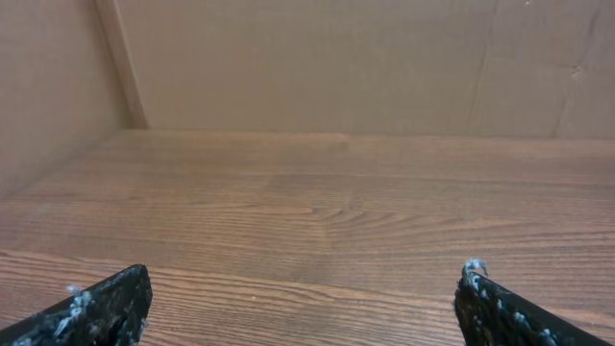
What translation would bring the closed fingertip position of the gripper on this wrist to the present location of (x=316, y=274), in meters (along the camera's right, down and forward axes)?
(0.009, 0.068, 0.218)

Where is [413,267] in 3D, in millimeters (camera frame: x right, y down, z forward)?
(106, 95, 314)

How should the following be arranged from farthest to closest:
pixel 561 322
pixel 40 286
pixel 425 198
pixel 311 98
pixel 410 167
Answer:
pixel 311 98, pixel 410 167, pixel 425 198, pixel 40 286, pixel 561 322

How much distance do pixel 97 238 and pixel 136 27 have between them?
0.43 m

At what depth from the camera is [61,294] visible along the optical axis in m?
0.31

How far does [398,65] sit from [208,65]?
362 mm

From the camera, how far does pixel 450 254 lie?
32.7 cm

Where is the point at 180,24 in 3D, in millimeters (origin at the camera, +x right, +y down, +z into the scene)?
(-242, -280, 584)

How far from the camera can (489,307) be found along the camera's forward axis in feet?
0.26

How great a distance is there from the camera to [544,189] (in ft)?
1.37

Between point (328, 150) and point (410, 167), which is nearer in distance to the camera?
point (410, 167)

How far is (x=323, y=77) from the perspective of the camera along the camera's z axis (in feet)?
1.91

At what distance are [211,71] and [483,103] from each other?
1.682ft

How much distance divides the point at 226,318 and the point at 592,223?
1.354ft

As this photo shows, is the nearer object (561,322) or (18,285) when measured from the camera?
(561,322)

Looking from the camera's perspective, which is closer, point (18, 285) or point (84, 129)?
point (18, 285)

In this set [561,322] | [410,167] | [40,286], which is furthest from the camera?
[410,167]

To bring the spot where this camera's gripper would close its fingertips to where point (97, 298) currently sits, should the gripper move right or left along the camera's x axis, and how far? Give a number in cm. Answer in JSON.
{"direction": "left", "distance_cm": 4.8}

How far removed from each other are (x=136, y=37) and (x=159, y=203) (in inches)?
14.82

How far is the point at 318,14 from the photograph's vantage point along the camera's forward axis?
20.98 inches

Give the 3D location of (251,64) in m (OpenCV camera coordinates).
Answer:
(-0.109, -0.207, 0.595)

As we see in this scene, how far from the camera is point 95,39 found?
0.63m

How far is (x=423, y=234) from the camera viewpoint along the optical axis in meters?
0.35

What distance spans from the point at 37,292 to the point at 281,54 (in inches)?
19.04

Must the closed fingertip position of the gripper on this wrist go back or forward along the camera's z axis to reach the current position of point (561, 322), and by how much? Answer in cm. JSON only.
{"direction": "back", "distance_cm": 3.2}

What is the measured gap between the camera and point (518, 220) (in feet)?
1.20

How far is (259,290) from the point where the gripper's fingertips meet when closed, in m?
0.22
